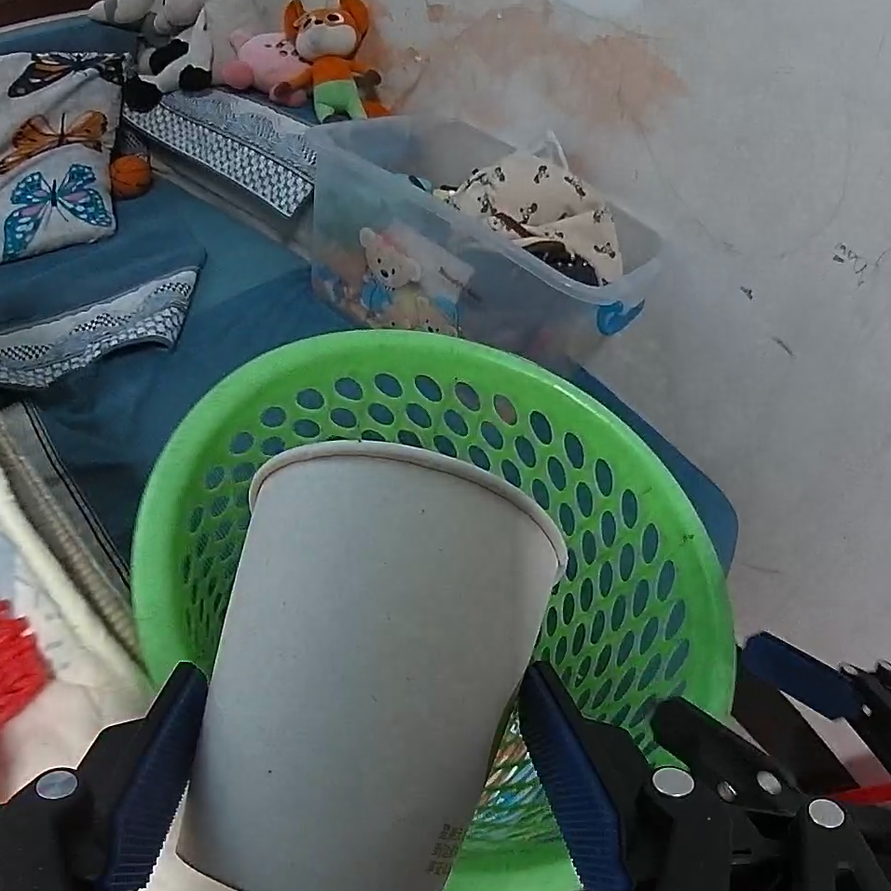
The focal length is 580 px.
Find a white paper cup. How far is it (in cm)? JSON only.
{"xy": [395, 574], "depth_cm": 9.4}
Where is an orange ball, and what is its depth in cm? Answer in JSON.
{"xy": [130, 174], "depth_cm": 86.3}
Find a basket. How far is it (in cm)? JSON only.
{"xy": [638, 624], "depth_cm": 28.7}
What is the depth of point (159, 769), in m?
0.086
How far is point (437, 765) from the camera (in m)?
0.090
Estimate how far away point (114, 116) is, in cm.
82.5
